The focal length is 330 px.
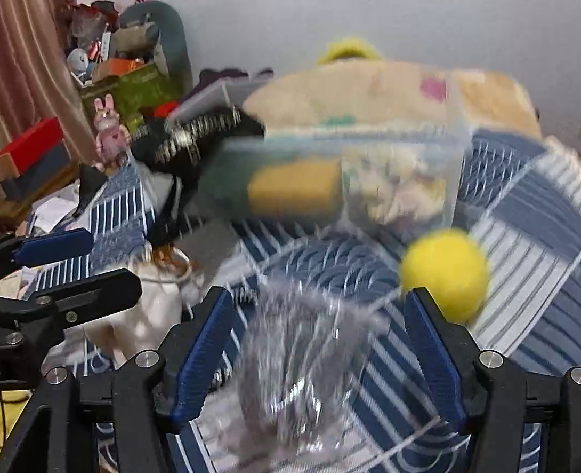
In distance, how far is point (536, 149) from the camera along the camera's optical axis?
0.227 m

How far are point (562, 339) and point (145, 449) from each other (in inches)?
7.23

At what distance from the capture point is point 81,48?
4.806 feet

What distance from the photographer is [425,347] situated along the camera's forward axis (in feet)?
0.293

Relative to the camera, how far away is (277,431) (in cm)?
12.3

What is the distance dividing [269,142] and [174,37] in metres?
1.711

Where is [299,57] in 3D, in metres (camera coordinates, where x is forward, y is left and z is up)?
(1.468, -0.034, 0.881)

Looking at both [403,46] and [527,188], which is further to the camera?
[403,46]

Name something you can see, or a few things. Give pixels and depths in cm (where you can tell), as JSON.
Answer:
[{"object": "clear crinkled plastic bag", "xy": [299, 362]}, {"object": "black chain-trimmed bag", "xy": [198, 148]}, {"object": "clear plastic bin", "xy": [449, 159]}, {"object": "yellow sponge", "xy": [294, 189], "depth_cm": 21.8}, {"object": "yellow ball", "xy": [445, 275], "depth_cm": 14.7}]

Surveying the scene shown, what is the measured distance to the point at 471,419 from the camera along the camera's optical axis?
0.058 meters

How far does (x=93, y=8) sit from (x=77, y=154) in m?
0.886

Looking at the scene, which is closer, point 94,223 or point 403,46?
point 94,223

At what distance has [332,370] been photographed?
0.137m

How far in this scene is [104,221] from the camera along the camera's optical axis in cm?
33.1

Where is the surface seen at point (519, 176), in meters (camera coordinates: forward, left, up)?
(0.201, -0.171, 0.042)

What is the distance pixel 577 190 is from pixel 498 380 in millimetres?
235

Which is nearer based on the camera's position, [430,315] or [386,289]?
[430,315]

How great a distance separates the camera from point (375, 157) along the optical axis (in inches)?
6.91
